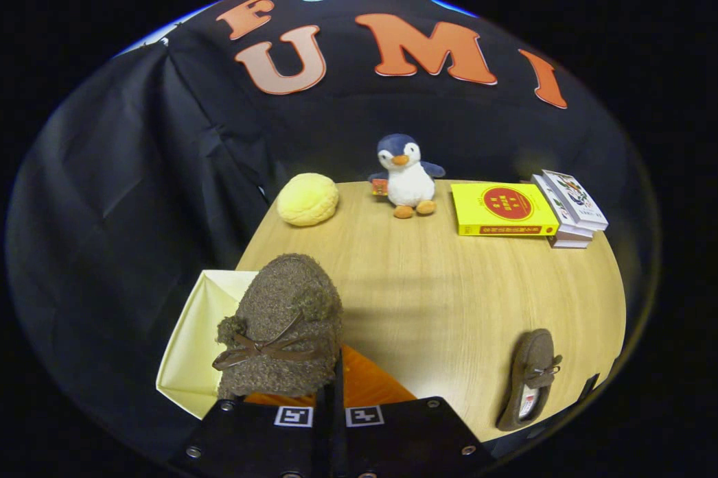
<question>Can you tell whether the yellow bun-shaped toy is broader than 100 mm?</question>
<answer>Yes.</answer>
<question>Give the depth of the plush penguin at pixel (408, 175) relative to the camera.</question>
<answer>485 mm from the camera.</answer>
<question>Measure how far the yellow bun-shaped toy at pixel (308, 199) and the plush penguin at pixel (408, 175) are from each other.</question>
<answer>~257 mm</answer>
